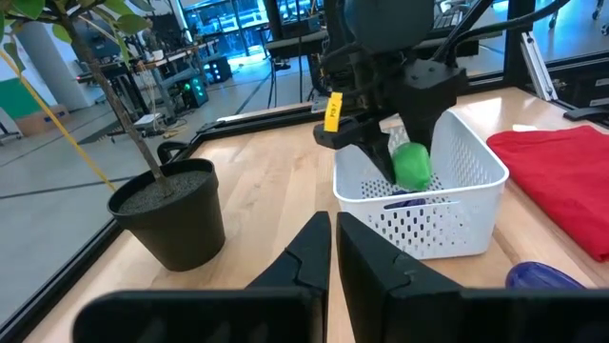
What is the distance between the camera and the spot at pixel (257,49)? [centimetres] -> 435.8 cm
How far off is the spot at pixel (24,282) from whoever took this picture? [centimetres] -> 180.0 cm
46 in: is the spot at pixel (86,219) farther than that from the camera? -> yes
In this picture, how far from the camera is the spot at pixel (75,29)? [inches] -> 10.2 in
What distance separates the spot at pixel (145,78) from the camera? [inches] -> 148.5 in
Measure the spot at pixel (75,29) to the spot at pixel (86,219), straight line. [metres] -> 2.582 m
